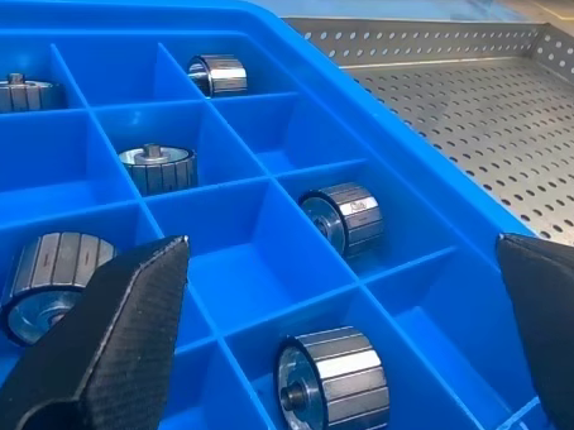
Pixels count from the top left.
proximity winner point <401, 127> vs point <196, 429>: point <196, 429>
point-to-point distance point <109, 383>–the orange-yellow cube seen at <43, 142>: not in the image
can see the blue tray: 1
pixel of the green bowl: no green bowl in this image
